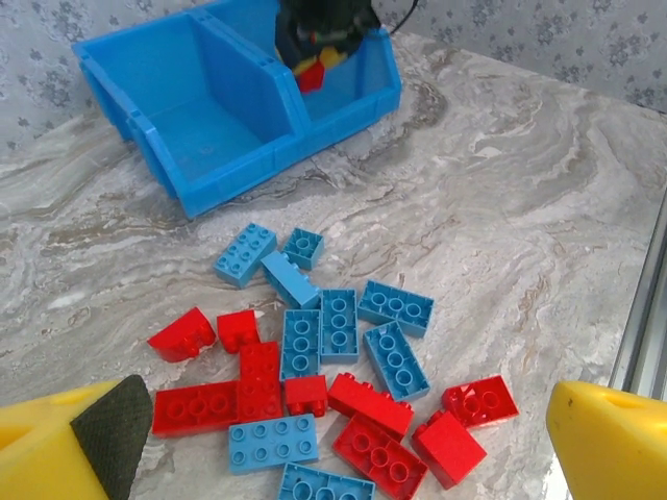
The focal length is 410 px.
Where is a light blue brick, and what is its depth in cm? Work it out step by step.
Location: (339, 344)
Endpoints: (339, 290), (339, 363)
Size in pixels = 363 − 290 = 73 px
Physical size ≈ 6.6 cm
Distance = focal length × physical size / size in pixels = 410 × 6.6 / 73 = 37.1 cm
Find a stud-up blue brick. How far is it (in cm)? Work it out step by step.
Location: (263, 445)
Endpoints: (230, 450), (316, 437)
Size in pixels = √((316 − 230)² + (450 − 437)²) = 87 px
Physical size ≈ 6.3 cm
Distance = focal length × physical size / size in pixels = 410 × 6.3 / 87 = 29.7 cm
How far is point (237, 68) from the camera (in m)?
0.474
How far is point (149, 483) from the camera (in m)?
0.297
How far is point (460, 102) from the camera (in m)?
0.590
